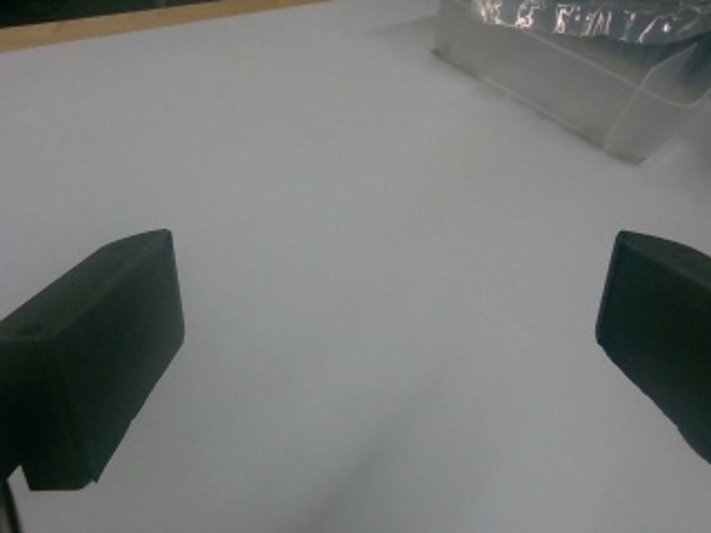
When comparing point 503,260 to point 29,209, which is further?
point 503,260

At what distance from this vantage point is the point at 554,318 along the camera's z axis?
0.237 meters

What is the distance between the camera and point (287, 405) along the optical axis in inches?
7.03

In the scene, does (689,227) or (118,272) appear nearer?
(118,272)

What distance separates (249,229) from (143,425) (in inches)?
4.15

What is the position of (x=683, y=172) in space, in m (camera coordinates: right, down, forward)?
(0.262, -0.075, 0.380)

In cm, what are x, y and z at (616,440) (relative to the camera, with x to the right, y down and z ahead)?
(10.7, 7.2, 19.5)

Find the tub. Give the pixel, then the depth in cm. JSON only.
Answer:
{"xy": [612, 76], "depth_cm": 34.6}

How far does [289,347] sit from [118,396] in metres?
0.126

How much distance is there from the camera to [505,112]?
388mm

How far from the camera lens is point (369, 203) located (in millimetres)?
271

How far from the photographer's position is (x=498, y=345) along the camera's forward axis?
218 mm

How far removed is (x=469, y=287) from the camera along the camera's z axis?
0.788ft

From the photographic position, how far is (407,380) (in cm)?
19.6

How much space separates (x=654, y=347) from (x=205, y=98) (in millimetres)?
302

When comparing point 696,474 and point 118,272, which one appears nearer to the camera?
point 118,272

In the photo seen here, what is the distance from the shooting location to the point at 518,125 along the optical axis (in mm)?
378

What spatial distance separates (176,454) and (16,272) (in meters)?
0.105
